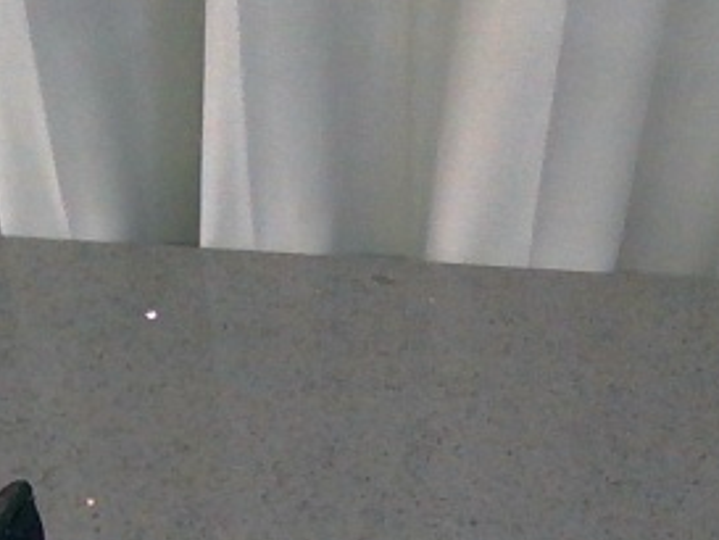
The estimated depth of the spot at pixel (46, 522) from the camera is 467mm.
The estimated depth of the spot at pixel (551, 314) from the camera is 629mm.
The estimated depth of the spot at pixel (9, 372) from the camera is 563mm.
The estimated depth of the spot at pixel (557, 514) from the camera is 478mm.
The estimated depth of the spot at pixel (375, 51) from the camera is 635mm.
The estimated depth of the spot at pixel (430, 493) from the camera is 489mm.
